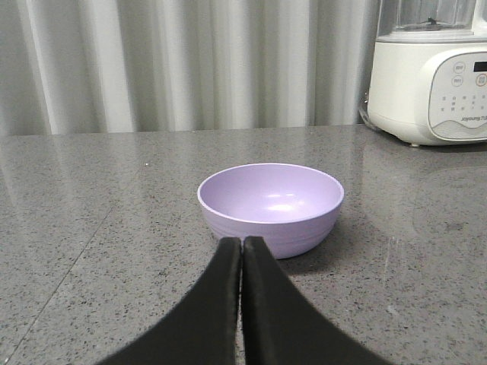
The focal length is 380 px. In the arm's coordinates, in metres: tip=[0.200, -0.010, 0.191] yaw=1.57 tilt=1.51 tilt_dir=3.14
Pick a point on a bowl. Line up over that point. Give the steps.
Bowl: pixel (283, 203)
Spot straight below the gripper: below the picture
Error right in the picture ≈ 0.043 m
Error up in the picture ≈ 0.250 m
Picture right, in the arm's axes = (cos(yaw), sin(yaw)) = (cos(1.57), sin(1.57)) = (0.001, 1.000)
Picture up, in the arm's axes = (-sin(yaw), cos(yaw)) = (-1.000, 0.001)
Move = error right * picture right + error up * picture up = 0.043 * (0.001, 1.000) + 0.250 * (-1.000, 0.001) = (-0.250, 0.043) m
New position = tip + move = (0.200, -0.010) + (-0.250, 0.043) = (-0.050, 0.033) m
Distance to move = sqrt((-0.250)^2 + 0.043^2) = 0.254 m
Lined up already (within 0.02 m)? 0.254 >= 0.02, so no
